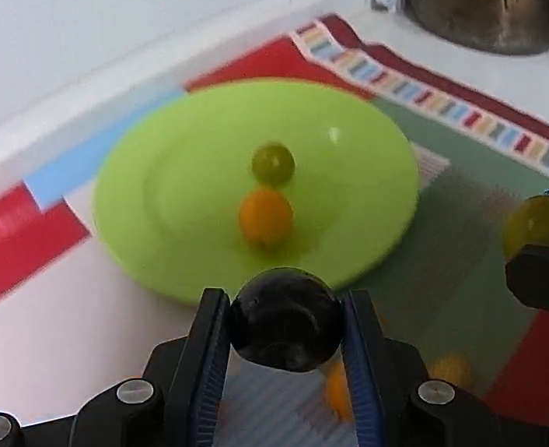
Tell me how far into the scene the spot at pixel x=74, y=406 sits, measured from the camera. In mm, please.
About 226 mm
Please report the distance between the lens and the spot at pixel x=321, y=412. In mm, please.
About 220 mm
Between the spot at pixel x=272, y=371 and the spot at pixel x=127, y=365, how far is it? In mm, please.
About 78 mm
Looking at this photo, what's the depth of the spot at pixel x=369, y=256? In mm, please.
About 259 mm
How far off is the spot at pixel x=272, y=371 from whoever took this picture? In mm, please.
About 237 mm
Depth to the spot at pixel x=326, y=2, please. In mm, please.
About 468 mm
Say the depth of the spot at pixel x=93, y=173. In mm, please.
About 342 mm
